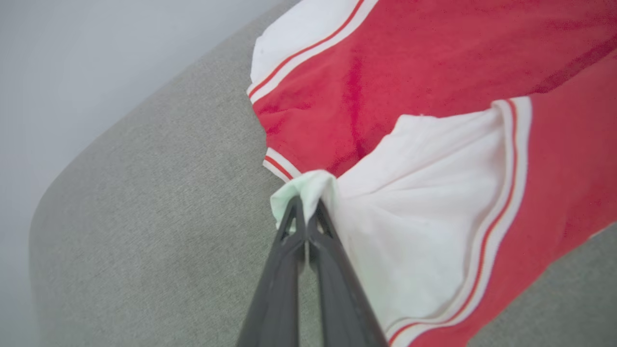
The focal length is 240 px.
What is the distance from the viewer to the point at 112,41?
335 mm

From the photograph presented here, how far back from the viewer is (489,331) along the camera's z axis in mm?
136

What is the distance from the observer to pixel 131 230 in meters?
0.221

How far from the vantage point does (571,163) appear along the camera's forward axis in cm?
14.2

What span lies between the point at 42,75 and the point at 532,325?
59.7 centimetres

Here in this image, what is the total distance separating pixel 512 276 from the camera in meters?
0.135

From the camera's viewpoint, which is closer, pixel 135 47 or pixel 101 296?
pixel 101 296

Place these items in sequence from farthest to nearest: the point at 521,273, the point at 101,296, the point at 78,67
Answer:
1. the point at 78,67
2. the point at 101,296
3. the point at 521,273

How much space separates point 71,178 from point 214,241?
0.764ft

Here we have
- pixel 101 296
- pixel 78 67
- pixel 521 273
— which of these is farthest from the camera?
pixel 78 67

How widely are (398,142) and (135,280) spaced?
246mm

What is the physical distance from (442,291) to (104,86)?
51.9 cm

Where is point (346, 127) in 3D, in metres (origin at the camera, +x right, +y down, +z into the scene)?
(0.031, -0.029, 0.183)

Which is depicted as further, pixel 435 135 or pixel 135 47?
pixel 135 47

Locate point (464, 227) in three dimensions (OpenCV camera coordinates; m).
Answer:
(0.099, 0.039, 0.146)

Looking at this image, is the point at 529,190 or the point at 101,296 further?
the point at 101,296

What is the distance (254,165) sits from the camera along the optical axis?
207mm

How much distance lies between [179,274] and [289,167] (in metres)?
0.127

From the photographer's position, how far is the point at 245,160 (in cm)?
21.1

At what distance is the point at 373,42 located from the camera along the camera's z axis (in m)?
0.209

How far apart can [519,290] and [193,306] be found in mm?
221

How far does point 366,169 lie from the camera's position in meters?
0.163

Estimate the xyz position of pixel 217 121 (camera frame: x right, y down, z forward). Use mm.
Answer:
(-89, -44, 238)
